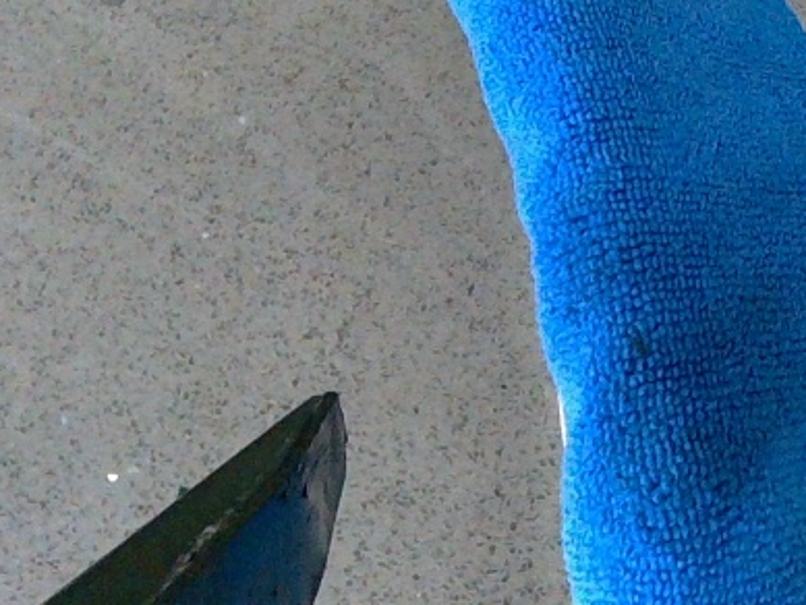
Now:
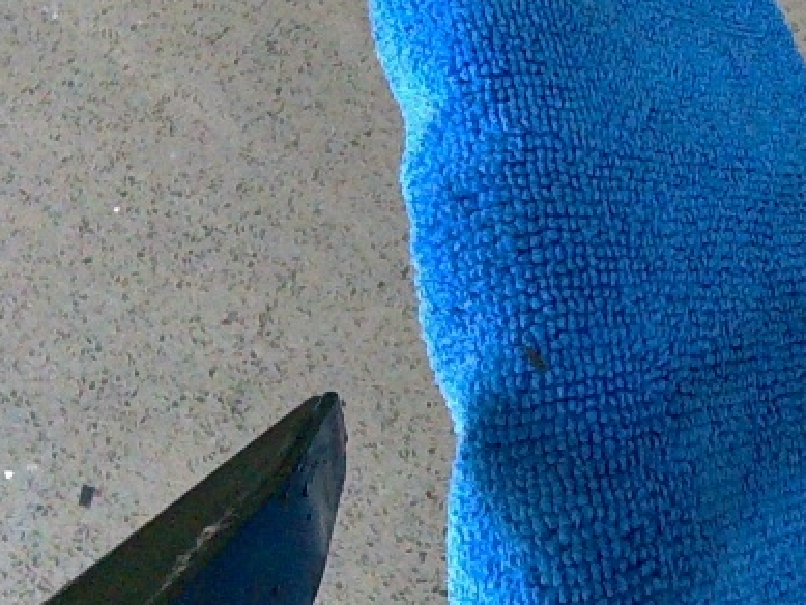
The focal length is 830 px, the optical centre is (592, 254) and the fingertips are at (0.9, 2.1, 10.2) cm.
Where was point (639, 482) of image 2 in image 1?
[724, 445]
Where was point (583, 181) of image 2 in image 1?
[670, 205]
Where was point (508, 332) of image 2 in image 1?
[617, 326]
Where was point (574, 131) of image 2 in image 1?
[662, 164]
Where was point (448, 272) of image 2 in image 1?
[565, 279]
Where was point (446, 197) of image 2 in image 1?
[562, 219]
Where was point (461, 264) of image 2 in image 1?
[576, 272]
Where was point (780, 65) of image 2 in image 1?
out of view
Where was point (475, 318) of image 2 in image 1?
[588, 315]
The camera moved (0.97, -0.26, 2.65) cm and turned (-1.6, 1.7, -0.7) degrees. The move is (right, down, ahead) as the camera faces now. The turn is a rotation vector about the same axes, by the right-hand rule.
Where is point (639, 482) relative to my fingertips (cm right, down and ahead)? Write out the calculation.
In image 1: (724, 445)
Lens distortion: small
With the camera's turn undone = (724, 445) rotated by (1.6, -1.7, 0.7) degrees = (696, 421)
Parallax in y = 421 − 482 = -61 px
Pixels from centre = 421 − 254 = 167 px
Depth = (focal length × move down − pixels from centre × move ahead) / parallax = (830 × (-0.26) − 167 × 2.65) / (-61) = (-215.8 − 442.55) / (-61) = -658.35 / (-61) = 10.8 cm
Right of the camera = (x − centre x) × depth / focal length = (639 − 592) × 10.8 / 830 = 0.6 cm
Down from the camera = (y − centre y) × depth / focal length = (482 − 254) × 10.8 / 830 = 3.0 cm
Offset = (right, down, depth) − fingertips = (0.6, 3.0, 10.8) − (0.9, 2.1, 10.2) = (-0.3, 0.9, 0.6) cm
Between the fingers? maybe
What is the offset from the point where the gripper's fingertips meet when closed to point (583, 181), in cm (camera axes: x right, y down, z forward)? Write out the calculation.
In image 1: (670, 205)
Lens distortion: small
With the camera's turn undone = (670, 205) rotated by (1.6, -1.7, 0.7) degrees = (646, 183)
Parallax in x = 646 − 583 = 63 px
Pixels from centre = 646 − 592 = 54 px
Depth = (focal length × move right − pixels from centre × move ahead) / parallax = (830 × 0.97 − 54 × 2.65) / 63 = (805.1 − 143.1) / 63 = 662 / 63 = 10.5 cm
Right of the camera = (x − centre x) × depth / focal length = (583 − 592) × 10.5 / 830 = -0.1 cm
Down from the camera = (y − centre y) × depth / focal length = (181 − 254) × 10.5 / 830 = -0.9 cm
Offset = (right, down, depth) − fingertips = (-0.1, -0.9, 10.5) − (0.9, 2.1, 10.2) = (-1.0, -3.0, 0.3) cm
Between the fingers? no
